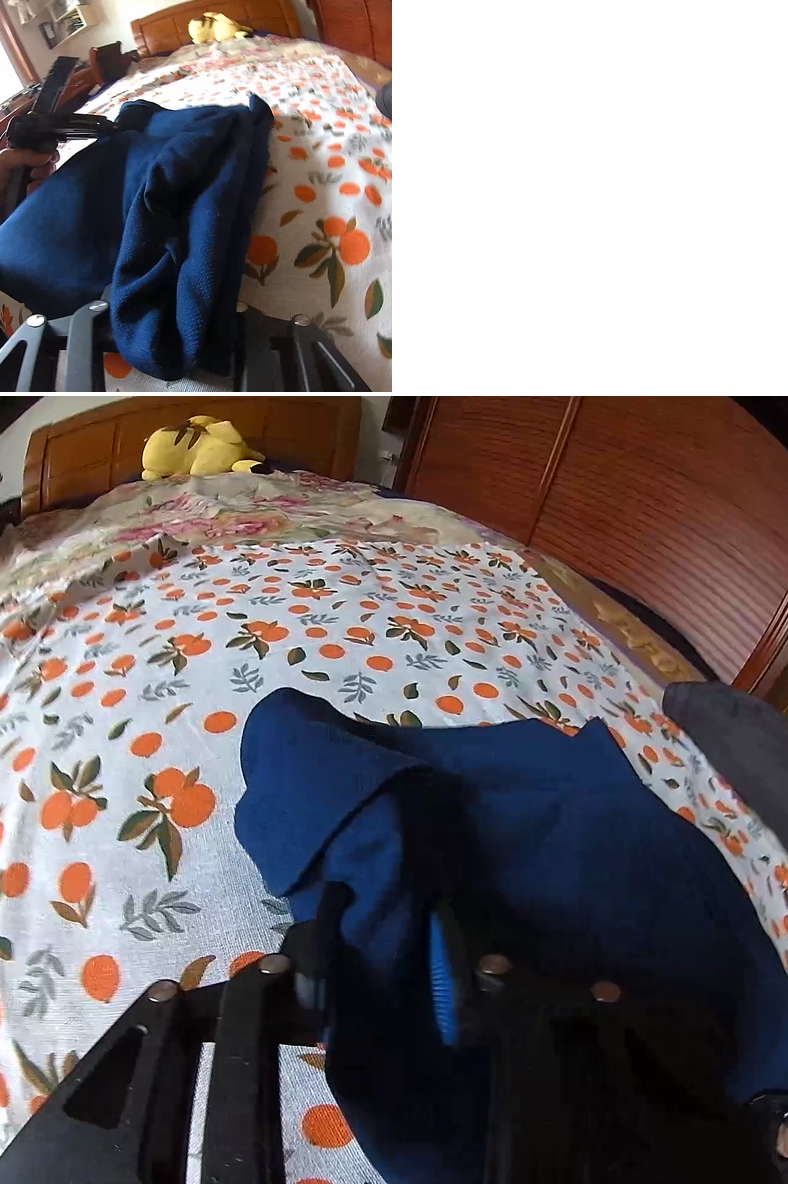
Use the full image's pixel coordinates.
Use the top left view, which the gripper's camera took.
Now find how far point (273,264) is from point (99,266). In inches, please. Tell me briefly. The distance separating point (99,266) and point (273,264) is roughly 4.2 in.
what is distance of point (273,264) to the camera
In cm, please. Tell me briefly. The distance from the camera to point (273,264) is 12.5 cm.
